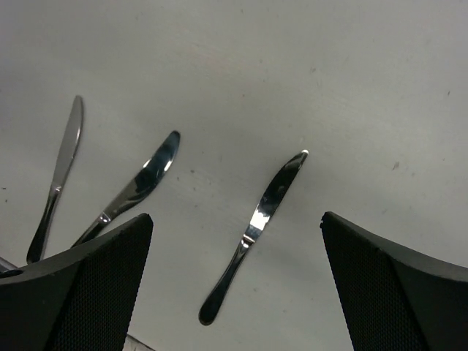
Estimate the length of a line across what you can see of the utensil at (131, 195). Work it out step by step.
Actual size ≈ 2.0 cm
Edge pixels: (124, 188), (139, 202)
Apparent size = √((139 - 124)² + (202 - 188)²) = 21 px
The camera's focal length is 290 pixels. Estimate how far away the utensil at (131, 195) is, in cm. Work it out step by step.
Depth = focal length · actual size / apparent size = 290 · 2.0 / 21 = 27.6 cm
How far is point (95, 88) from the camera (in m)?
0.26
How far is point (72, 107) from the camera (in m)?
0.27
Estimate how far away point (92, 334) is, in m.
0.09
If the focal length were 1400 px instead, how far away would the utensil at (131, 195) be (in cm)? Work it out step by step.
Depth = focal length · actual size / apparent size = 1400 · 2.0 / 21 = 133.3 cm
